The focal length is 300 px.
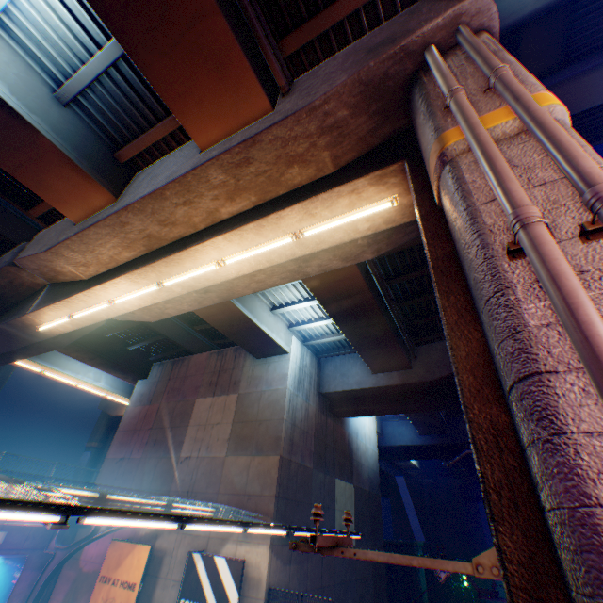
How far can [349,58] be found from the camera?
616 centimetres

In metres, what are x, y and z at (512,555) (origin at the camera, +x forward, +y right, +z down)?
(2.29, 1.60, 1.93)

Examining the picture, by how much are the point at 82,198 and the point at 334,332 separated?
1249 centimetres

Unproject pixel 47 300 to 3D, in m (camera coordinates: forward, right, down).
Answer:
(11.54, -9.72, -0.05)

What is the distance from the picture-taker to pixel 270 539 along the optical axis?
11320 millimetres

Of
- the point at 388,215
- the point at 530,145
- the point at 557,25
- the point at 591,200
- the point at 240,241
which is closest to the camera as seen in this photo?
the point at 591,200

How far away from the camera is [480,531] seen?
172 feet

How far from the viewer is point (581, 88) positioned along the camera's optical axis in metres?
19.2

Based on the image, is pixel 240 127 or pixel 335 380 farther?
pixel 335 380

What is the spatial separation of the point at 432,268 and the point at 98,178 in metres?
9.17

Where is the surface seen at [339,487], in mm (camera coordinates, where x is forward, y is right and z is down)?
(17453, 2209, 10772)

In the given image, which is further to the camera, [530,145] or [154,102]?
[154,102]

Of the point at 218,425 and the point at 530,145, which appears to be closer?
the point at 530,145

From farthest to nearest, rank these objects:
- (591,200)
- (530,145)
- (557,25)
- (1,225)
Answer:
(557,25) > (1,225) > (530,145) > (591,200)

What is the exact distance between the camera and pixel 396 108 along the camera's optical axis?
19.8 ft

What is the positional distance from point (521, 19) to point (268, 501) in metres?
27.9

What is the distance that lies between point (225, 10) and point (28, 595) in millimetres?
23288

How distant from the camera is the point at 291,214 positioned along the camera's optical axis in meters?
7.00

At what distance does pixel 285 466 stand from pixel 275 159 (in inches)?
481

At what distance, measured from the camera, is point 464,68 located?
486 cm

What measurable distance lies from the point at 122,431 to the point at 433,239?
69.9 feet

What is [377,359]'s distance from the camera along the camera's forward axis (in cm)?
1570

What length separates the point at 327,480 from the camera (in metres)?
16.3
